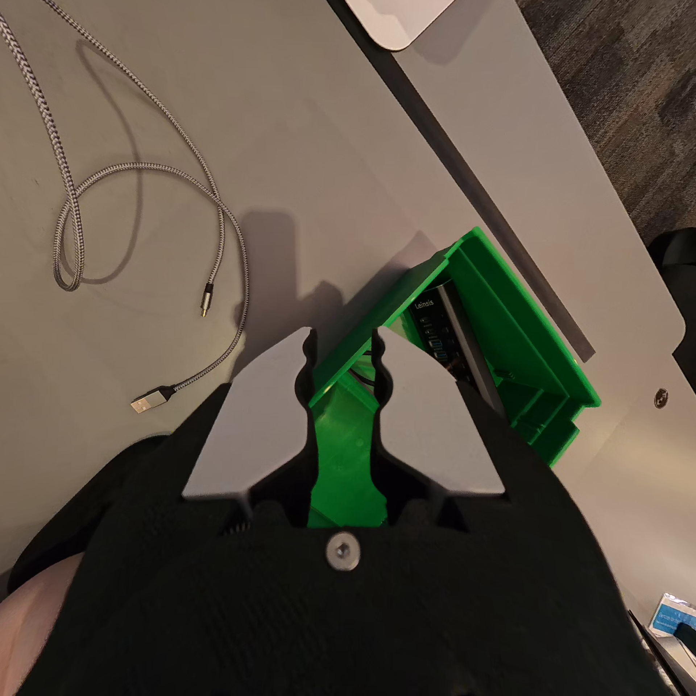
[INFO] the surface at [556, 312] depth estimate: 15 inches
[INFO] the surface at [294, 464] depth value: 3 inches
[INFO] the surface at [246, 473] or the surface at [585, 205] in front: The surface at [246, 473]
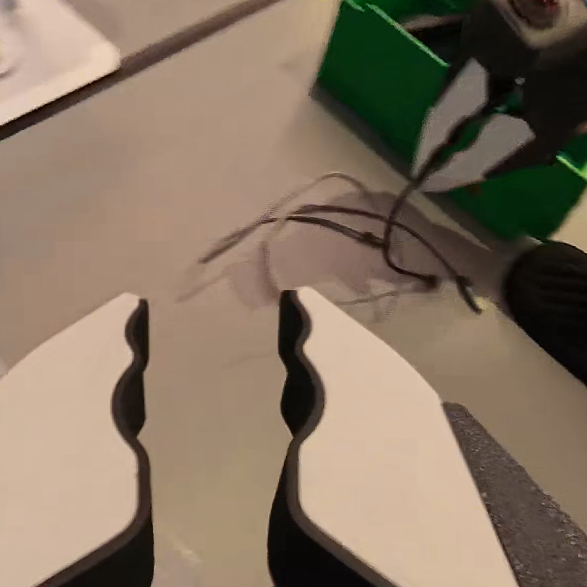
[INFO] the surface at [264, 251] depth estimate: 19 inches
[INFO] the surface at [304, 108] depth value: 23 inches
[INFO] the surface at [234, 351] or the surface at [191, 115] in front: The surface at [234, 351]
